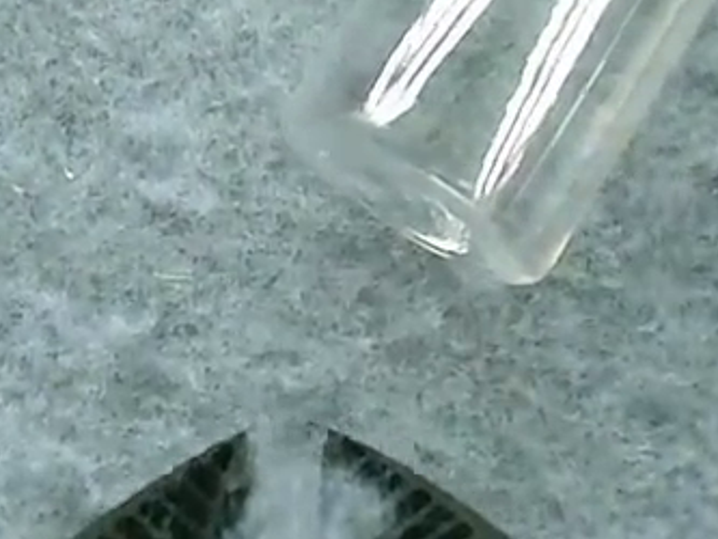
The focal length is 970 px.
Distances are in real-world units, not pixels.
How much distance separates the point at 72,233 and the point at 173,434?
0.038m

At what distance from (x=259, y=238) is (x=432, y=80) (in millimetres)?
37

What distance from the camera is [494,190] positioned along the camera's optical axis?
0.154 m

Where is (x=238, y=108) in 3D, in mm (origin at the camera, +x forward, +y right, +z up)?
(161, -20, 27)

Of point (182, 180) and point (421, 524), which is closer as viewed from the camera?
point (421, 524)

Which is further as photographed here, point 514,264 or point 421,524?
point 514,264

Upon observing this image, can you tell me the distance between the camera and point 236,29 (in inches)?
6.46

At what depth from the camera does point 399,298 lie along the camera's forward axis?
0.152 metres

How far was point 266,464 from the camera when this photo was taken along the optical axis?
0.149m

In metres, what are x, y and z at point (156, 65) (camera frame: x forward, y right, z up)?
(0.165, -0.034, 0.035)

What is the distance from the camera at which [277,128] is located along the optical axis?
16.0 centimetres

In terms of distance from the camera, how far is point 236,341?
0.504ft

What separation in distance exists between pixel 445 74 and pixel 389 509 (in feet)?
0.244

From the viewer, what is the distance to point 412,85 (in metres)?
0.158

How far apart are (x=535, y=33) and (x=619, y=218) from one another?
0.033 meters

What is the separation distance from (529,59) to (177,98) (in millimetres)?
58

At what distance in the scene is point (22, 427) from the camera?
0.509 feet

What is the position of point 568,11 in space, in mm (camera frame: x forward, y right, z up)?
(158, 33, 41)

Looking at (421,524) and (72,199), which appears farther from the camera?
(72,199)

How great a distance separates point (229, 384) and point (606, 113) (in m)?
0.072

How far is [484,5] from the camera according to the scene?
0.160 meters
